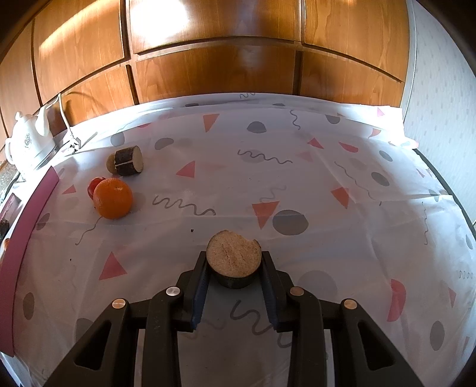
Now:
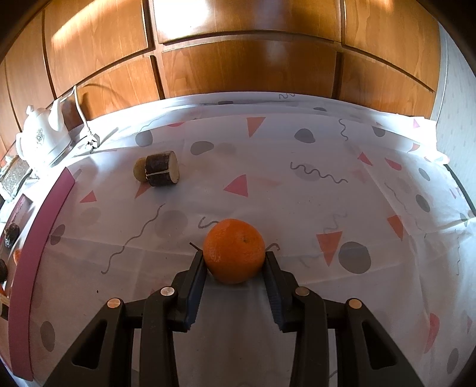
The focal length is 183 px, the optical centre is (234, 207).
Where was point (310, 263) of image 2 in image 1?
[243, 226]
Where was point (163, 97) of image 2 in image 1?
[137, 102]
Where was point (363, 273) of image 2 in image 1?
[297, 235]
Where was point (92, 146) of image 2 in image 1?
[74, 149]
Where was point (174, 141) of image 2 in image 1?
[142, 140]
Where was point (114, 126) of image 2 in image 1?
[94, 130]
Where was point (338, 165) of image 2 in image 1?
[285, 149]
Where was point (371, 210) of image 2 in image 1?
[314, 184]
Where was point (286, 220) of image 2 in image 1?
[225, 193]
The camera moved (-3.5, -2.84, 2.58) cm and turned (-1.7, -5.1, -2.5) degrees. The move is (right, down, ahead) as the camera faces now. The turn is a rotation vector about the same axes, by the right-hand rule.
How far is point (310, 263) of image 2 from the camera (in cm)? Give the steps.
Match in image 1: (243, 226)
Lens distortion: too large to triangulate
Depth ≈ 11.9 cm
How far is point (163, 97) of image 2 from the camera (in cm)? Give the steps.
Match in image 1: (137, 102)
Lens distortion: too large to triangulate
Depth ≈ 33.9 cm
